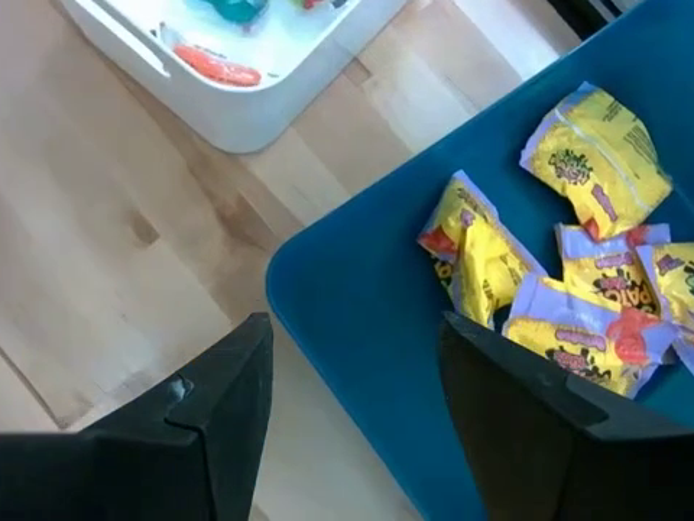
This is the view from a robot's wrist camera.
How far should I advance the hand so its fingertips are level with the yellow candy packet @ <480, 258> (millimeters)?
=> Around 106 millimeters
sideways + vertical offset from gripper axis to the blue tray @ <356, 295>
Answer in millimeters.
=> Right 6 millimeters, down 47 millimeters
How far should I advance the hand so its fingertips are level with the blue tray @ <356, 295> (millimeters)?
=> Around 122 millimeters
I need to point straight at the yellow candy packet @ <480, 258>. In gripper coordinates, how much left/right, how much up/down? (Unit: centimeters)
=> Right 6.1 centimeters, down 2.0 centimeters
